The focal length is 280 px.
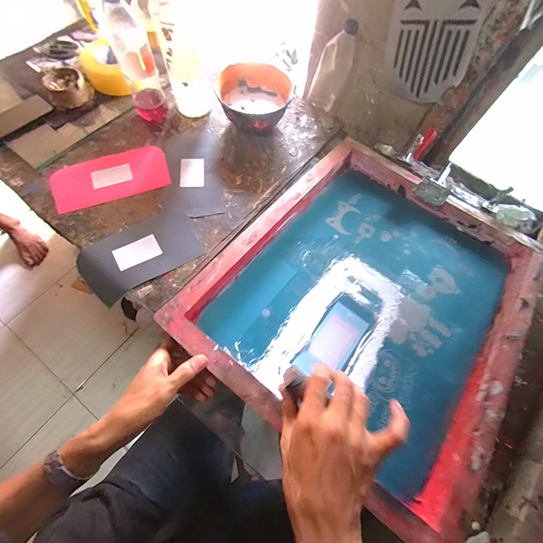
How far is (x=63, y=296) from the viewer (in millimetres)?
1080

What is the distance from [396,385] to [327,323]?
5.26 inches

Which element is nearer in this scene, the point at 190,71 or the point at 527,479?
the point at 527,479

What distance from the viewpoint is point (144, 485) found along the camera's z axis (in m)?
0.431

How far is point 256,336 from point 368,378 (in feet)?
0.591

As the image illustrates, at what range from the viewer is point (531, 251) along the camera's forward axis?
0.512 meters

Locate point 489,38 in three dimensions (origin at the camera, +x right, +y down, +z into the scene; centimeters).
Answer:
(37.5, -40.2, 47.5)

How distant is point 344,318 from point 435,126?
0.498 meters

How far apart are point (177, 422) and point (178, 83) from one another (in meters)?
0.692

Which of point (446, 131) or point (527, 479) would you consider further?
point (446, 131)

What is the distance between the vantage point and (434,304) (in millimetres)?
483

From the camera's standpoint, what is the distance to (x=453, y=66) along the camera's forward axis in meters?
0.525

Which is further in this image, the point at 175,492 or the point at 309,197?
the point at 309,197

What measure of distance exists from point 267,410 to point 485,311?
41.3 centimetres

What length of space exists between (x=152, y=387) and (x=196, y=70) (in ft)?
2.003

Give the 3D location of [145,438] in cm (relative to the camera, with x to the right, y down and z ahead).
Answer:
(-23.9, 31.7, 52.4)

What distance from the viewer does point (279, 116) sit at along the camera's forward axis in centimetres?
61.4

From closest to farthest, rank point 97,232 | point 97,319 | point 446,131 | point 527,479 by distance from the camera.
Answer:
point 527,479, point 97,232, point 446,131, point 97,319

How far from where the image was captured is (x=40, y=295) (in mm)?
1073

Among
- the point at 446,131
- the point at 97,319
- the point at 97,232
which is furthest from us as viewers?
the point at 97,319

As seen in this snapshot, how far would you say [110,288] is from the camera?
510 mm

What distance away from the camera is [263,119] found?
587 mm

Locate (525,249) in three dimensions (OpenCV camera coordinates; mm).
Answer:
(477, -41, 517)
